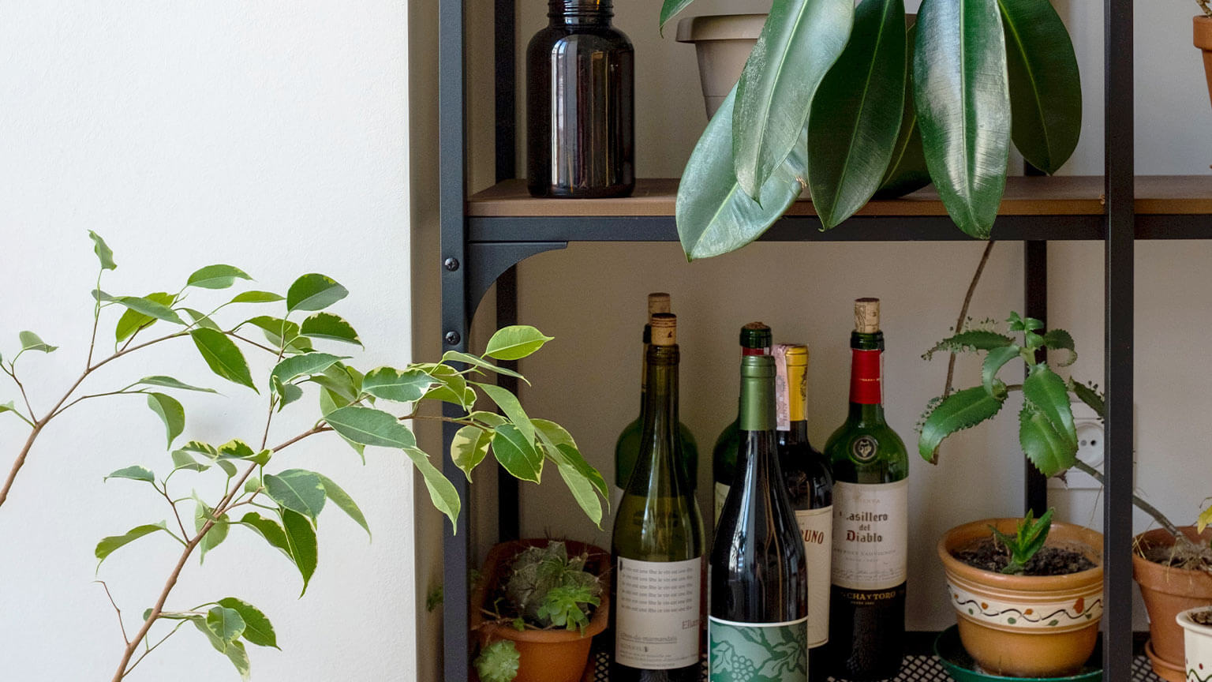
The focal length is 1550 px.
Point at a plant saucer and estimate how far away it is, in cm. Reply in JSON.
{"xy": [974, 672], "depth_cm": 133.4}
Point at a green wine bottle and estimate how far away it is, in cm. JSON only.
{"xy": [637, 425], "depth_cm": 143.3}
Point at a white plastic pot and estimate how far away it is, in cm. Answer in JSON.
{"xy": [720, 50], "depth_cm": 128.2}
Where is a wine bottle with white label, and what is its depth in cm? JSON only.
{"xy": [658, 539], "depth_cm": 136.1}
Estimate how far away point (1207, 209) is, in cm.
116.9
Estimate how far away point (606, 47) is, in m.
1.22
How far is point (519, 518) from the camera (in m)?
1.50
